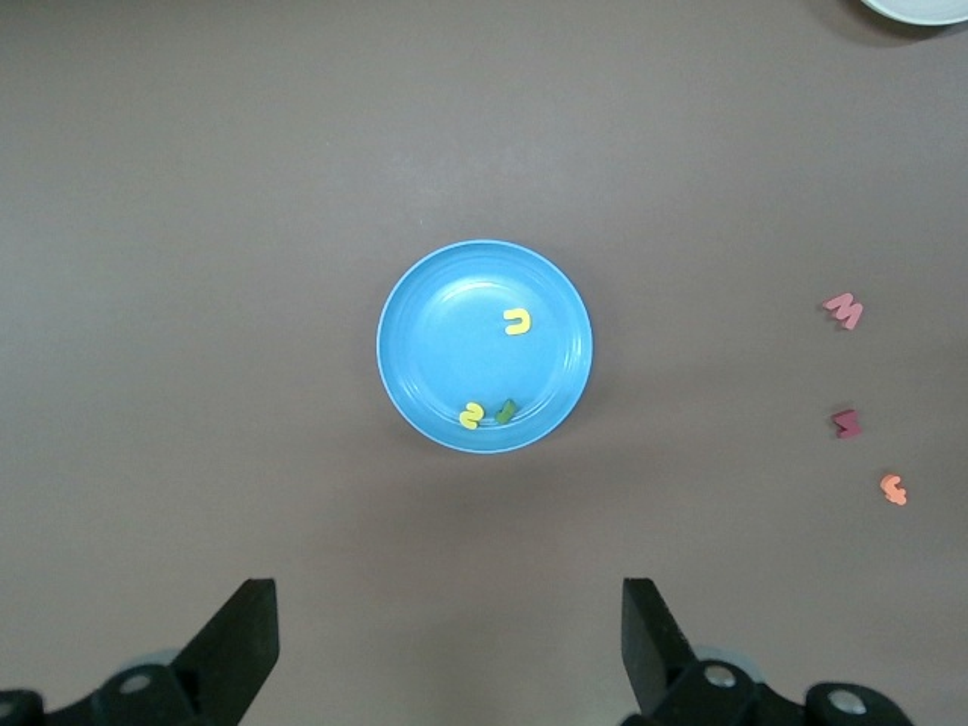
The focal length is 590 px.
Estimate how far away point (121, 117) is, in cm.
53.3
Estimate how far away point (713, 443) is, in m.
0.575
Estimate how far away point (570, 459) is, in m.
0.578
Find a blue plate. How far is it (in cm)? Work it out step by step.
Position in the image: (451, 354)
Opposite edges: (377, 347), (592, 347)
Size in pixels = 592 − 377 = 215 px
Actual size ≈ 19.7 cm
Depth = focal length × actual size ÷ size in pixels = 590 × 19.7 ÷ 215 = 54.1 cm
